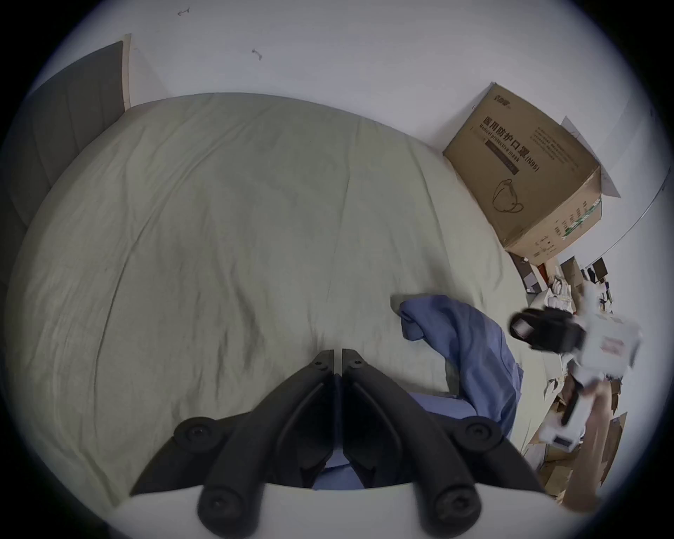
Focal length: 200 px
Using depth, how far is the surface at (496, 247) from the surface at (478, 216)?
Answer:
~12.5 cm
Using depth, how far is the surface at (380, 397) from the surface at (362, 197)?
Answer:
~33.4 cm
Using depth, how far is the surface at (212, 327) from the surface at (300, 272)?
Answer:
~11.7 cm
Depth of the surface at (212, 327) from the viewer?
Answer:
~17.1 cm
